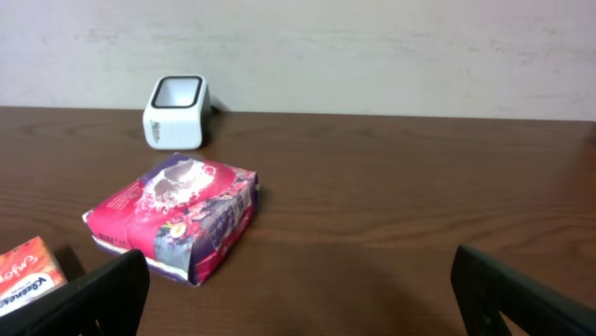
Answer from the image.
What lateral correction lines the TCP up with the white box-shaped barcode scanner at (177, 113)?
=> 18 centimetres left.
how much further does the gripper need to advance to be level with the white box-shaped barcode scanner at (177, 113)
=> About 37 centimetres.
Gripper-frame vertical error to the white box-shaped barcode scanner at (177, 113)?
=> 4 centimetres down.
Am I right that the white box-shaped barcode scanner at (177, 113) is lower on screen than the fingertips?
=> No.
